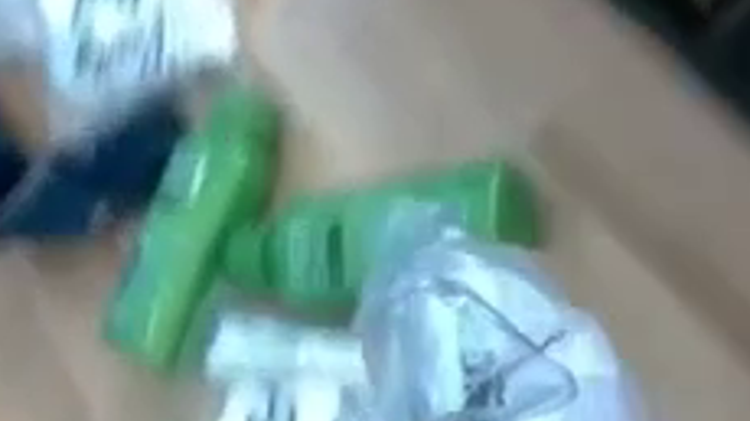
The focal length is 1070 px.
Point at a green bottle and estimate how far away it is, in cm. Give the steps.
Position in the image: (220, 171)
Opposite edges: (131, 357), (261, 97)
Size in pixels = √((261 - 131)² + (357 - 97)²) = 291 px
True size ≈ 9.6 cm
Distance from the camera = focal length × true size / size in pixels = 1070 × 9.6 / 291 = 35.3 cm
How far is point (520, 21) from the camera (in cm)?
32.3
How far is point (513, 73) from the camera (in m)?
0.32
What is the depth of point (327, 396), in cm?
30.2
